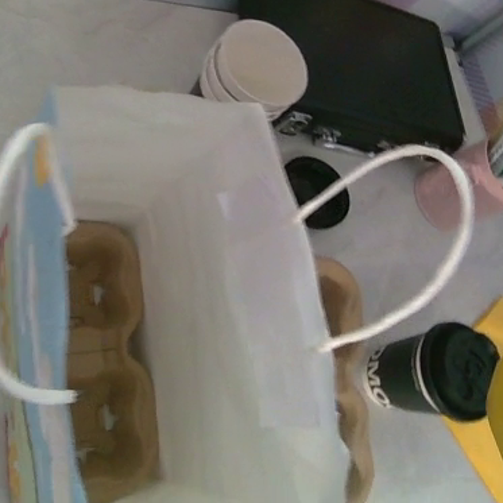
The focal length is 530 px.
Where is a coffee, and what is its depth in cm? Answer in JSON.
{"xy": [436, 370], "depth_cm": 46.6}
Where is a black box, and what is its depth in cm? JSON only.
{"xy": [355, 62], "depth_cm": 64.6}
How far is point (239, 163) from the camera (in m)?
0.305
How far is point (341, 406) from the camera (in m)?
0.465
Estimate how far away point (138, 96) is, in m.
0.267
